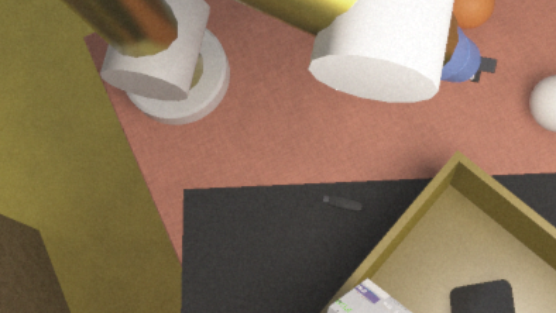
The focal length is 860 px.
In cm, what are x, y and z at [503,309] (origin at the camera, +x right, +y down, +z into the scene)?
(24.2, 16.5, 92.1)

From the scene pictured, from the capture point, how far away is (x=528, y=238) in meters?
0.93

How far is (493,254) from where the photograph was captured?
967mm

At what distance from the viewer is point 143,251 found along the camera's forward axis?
1.71 m

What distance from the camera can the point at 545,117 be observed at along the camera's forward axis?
0.95m

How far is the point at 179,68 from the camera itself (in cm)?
91.8

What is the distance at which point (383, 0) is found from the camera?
0.58 metres

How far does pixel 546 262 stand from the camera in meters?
0.96

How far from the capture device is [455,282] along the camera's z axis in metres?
0.96

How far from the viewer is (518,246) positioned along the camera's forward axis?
966 mm

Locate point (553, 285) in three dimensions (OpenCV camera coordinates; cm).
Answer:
(30.9, 14.5, 95.2)
